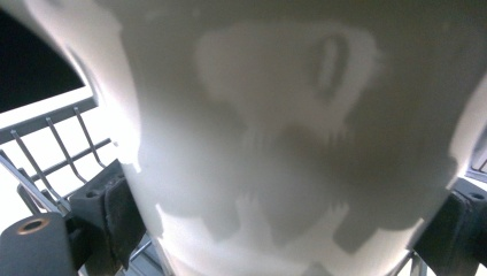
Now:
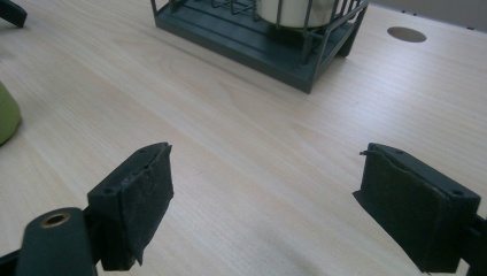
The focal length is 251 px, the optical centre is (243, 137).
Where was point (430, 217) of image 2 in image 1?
on the gripper
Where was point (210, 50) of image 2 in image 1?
out of view
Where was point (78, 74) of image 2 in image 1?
out of view
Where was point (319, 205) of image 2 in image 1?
out of view
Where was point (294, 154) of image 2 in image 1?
out of view
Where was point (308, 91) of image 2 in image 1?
out of view
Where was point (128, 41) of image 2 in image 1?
out of view
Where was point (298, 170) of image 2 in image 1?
out of view
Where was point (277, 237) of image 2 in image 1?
out of view
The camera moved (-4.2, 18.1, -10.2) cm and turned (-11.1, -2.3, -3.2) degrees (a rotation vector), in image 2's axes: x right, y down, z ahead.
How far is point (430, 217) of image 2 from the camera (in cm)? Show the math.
Match in image 1: it moves with the camera, so can't triangulate
Depth by eye: about 6.8 cm
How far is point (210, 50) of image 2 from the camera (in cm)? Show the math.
Match in image 1: out of view, so can't triangulate
Depth by eye: about 28.8 cm
